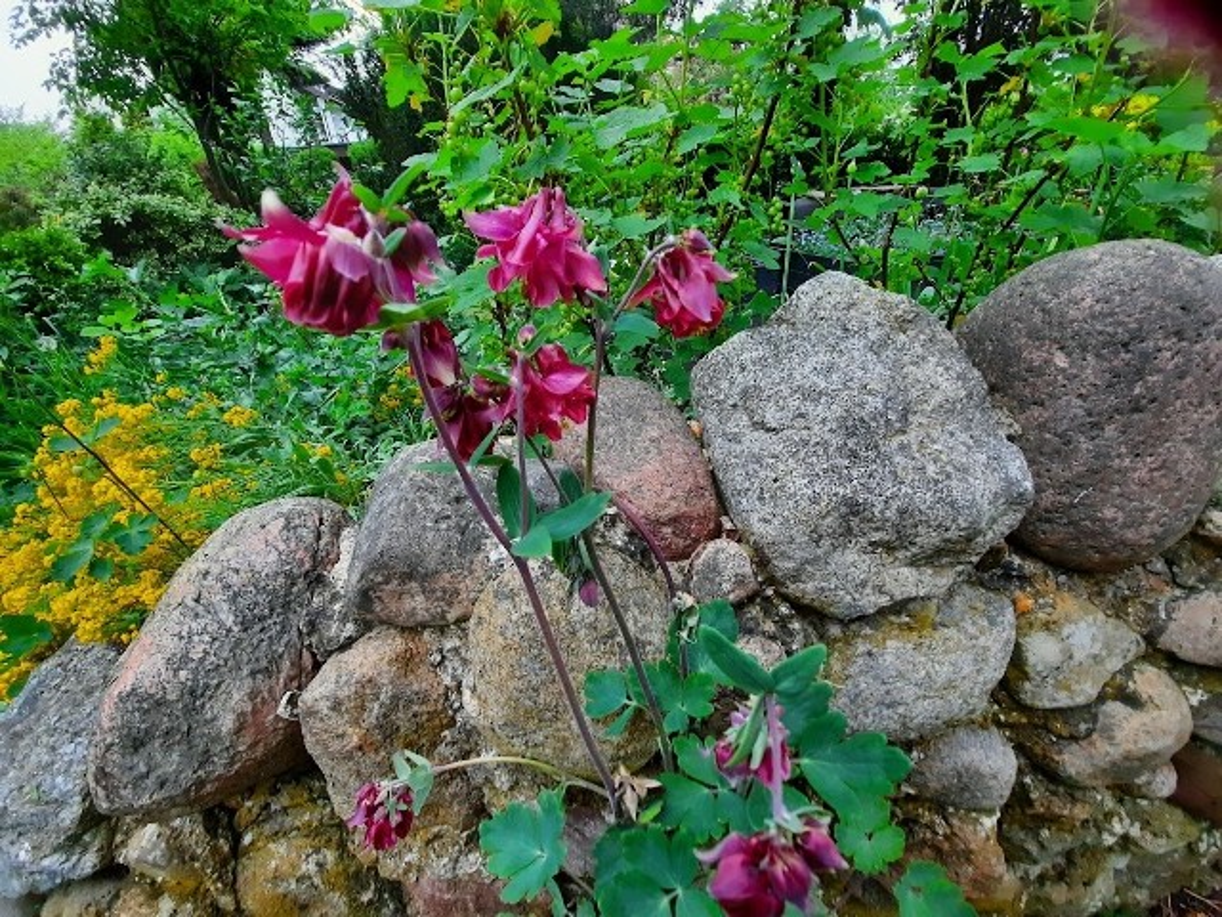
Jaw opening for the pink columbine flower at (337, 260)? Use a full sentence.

A grasp on the pink columbine flower at (337, 260) requires a jaw opening of about 1.9 inches.

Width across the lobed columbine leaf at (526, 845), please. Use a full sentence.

Side to side, the width of the lobed columbine leaf at (526, 845) is about 1.6 inches.

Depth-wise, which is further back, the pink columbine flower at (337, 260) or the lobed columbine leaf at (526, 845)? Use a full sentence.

For the pink columbine flower at (337, 260) versus the lobed columbine leaf at (526, 845), the deeper object is the lobed columbine leaf.

